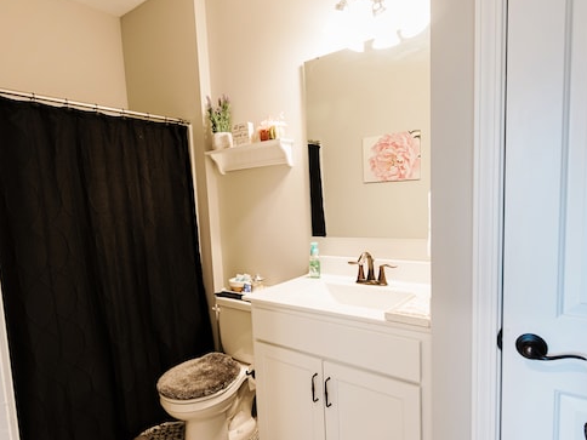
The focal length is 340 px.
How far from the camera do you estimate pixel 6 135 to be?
5.00 ft

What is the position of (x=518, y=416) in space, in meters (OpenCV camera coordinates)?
(0.56, 0.49, 0.84)

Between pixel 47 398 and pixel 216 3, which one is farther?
pixel 216 3

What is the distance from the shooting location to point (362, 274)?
162cm

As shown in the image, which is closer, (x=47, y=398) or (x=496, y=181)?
(x=496, y=181)

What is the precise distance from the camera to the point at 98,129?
1.82 metres

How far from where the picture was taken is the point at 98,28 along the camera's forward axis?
2477mm

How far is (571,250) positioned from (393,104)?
98 cm

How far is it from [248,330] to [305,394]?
2.45 ft

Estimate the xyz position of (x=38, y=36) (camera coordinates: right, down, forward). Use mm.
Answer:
(-1616, -1154, 2197)

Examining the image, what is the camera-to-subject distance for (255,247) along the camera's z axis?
2109 mm

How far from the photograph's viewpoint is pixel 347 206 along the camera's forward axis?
1.72 metres

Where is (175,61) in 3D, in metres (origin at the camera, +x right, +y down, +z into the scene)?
(-0.78, -1.04, 2.29)

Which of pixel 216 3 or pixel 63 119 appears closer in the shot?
pixel 63 119

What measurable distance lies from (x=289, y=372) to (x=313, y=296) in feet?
1.09

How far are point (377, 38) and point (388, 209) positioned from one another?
0.75m

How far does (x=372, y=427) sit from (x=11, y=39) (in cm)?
283

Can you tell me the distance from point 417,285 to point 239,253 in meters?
1.15

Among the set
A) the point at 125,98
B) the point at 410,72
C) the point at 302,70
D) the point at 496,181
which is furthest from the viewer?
the point at 125,98

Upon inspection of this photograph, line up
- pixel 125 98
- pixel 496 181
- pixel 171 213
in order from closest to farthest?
pixel 496 181, pixel 171 213, pixel 125 98

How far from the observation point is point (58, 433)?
162 cm

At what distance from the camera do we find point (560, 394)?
79 cm

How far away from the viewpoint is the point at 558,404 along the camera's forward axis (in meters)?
0.79
